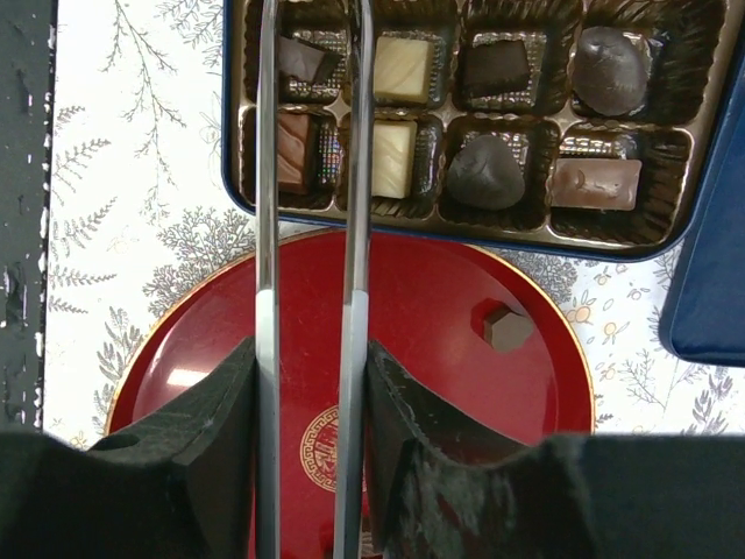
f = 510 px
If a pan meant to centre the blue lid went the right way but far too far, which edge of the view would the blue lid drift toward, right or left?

left

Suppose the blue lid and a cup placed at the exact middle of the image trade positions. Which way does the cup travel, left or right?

right

